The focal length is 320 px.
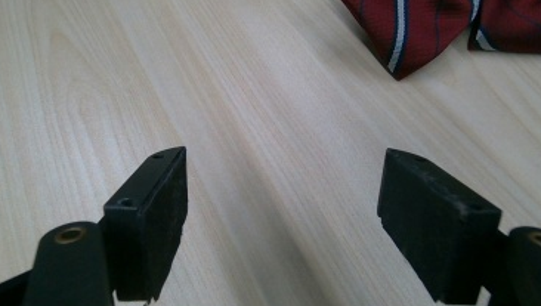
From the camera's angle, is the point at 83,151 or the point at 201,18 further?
the point at 201,18

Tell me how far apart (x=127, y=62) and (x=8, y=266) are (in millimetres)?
111

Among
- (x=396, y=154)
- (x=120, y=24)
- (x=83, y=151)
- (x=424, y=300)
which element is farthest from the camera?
(x=120, y=24)

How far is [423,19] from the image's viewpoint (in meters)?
0.153

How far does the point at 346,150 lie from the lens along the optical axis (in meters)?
0.152

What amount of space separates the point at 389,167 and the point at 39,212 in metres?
0.150

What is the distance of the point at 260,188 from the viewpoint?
14.6cm

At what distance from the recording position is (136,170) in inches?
3.16

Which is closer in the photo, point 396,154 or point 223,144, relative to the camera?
point 396,154

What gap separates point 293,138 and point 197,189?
51mm

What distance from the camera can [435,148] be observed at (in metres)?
0.153

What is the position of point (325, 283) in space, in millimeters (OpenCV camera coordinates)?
(22, 53, 133)

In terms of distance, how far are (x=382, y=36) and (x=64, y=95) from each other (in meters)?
0.163

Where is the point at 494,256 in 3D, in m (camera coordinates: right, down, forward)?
(0.046, 0.021, 0.069)

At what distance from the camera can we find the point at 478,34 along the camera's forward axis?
0.162 m

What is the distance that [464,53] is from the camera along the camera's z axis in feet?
0.558

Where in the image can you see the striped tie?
[444,12]

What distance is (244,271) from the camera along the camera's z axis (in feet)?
0.440
